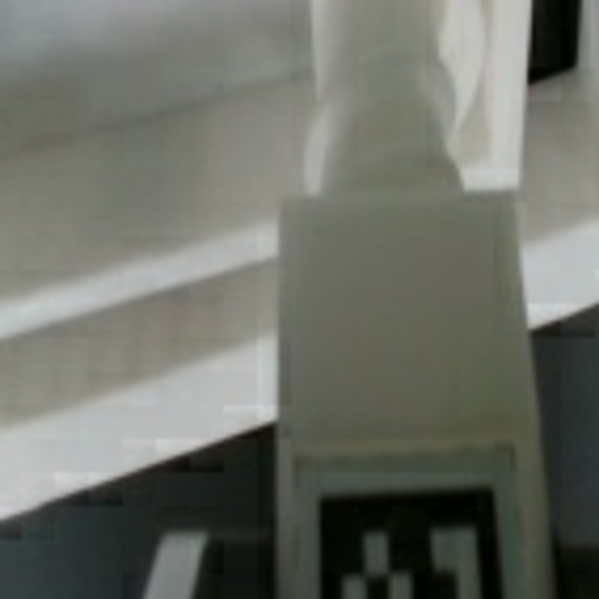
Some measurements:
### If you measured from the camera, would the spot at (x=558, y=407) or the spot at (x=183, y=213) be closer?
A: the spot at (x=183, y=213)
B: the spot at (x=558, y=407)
A

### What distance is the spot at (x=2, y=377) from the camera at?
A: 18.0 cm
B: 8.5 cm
A

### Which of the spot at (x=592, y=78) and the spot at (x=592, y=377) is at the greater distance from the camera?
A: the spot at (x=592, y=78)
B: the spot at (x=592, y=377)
B

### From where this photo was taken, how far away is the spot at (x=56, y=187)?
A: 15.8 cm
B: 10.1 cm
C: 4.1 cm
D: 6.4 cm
A

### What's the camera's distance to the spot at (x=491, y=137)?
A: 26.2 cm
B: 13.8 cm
B

